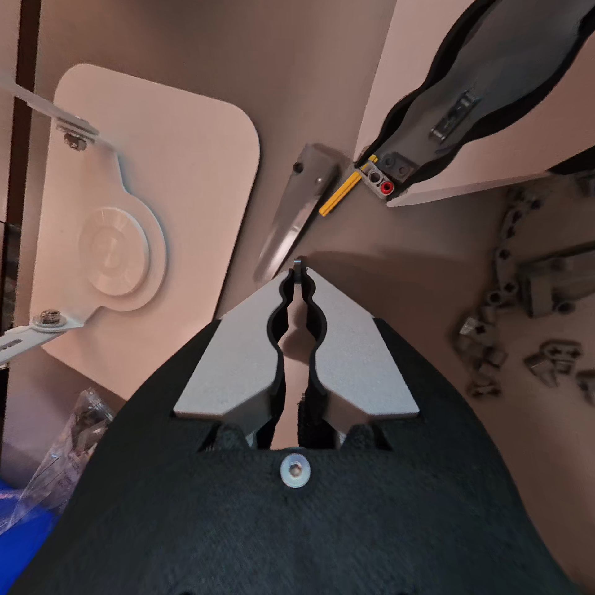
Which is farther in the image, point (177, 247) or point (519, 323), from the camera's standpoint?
point (177, 247)

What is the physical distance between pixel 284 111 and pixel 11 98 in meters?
0.229

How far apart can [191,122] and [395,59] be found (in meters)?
0.127

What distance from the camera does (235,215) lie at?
15.7 cm

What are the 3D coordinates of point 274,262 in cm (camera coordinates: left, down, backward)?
(1.4, -2.2, -15.4)

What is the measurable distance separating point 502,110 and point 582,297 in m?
0.096

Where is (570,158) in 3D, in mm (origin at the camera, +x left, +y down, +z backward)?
(-78, -39, -71)

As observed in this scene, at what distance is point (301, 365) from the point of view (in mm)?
163

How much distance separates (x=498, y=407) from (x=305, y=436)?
0.112 meters

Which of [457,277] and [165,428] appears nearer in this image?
[165,428]

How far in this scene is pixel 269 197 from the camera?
15.3 centimetres

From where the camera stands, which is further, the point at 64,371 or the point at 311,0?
the point at 64,371

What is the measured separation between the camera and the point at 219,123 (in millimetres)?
152

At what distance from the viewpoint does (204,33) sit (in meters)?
0.149

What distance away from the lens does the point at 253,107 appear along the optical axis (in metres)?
0.148

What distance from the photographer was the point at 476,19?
0.072 m

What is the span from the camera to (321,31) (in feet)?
0.436
